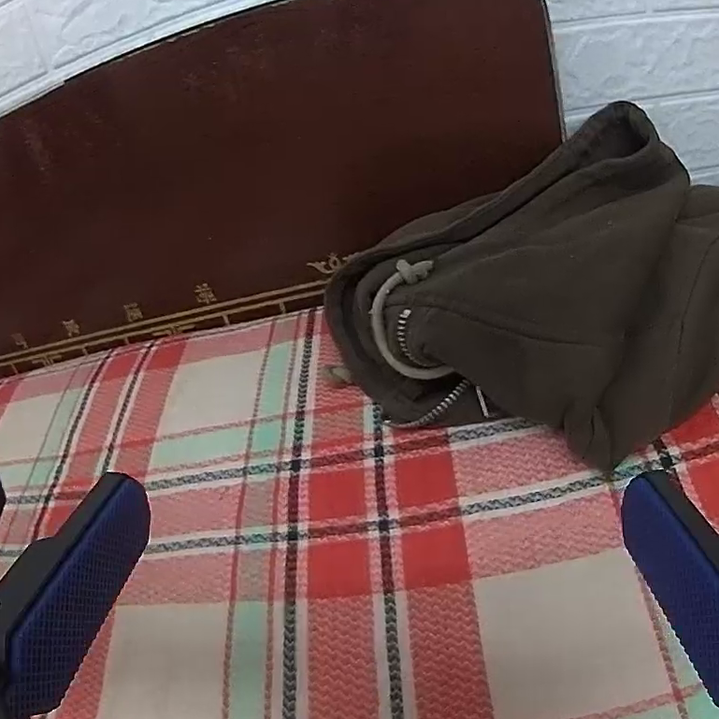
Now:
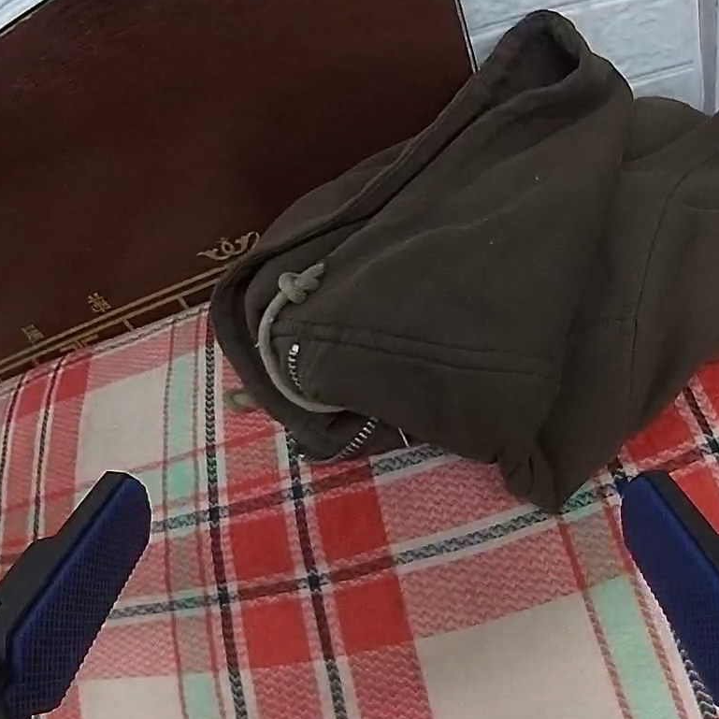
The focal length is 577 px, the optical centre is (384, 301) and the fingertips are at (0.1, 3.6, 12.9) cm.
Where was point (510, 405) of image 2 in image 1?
[581, 368]
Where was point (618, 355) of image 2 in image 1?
[667, 351]
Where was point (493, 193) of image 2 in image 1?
[573, 231]
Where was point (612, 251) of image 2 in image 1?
[665, 279]
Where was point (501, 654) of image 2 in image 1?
[553, 596]
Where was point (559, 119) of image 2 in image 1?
[629, 188]
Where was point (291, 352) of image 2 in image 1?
[402, 316]
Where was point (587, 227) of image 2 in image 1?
[646, 257]
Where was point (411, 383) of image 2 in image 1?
[500, 352]
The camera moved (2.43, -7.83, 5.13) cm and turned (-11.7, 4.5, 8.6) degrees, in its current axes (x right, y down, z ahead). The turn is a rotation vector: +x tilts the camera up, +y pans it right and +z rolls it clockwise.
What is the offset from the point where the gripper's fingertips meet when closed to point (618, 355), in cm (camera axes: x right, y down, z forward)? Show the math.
Match in image 1: (667, 351)
Lens distortion: noticeable, but triangulation still works here
With the camera's turn undone = (667, 351) rotated by (11.7, -4.5, -8.6) degrees = (611, 195)
Parallax in y = 195 - 355 = -160 px
Pixels from centre = 195 - 301 = -106 px
Depth = (focal length · move down - pixels from centre · move ahead) / parallax = (577 · (-7.83) - (-106) · 5.13) / (-160) = (-4517.91 - (-543.78)) / (-160) = -3974.13 / (-160) = 24.8 cm
Right of the camera ≈ 10.8 cm
Down from the camera ≈ 2.5 cm
Offset = (right, down, depth) - fingertips = (10.8, 2.5, 24.8) - (0.1, 3.6, 12.9) = (10.7, -1.1, 11.9) cm
Between the fingers? no
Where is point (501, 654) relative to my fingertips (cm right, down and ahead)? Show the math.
Match in image 1: (553, 596)
Lens distortion: too large to triangulate
Estimated depth ≈ 21.0 cm
Right of the camera ≈ 5.0 cm
Down from the camera ≈ 15.1 cm
Offset = (right, down, depth) - fingertips = (5.0, 15.1, 21.0) - (0.1, 3.6, 12.9) = (4.9, 11.5, 8.1) cm
Between the fingers? no
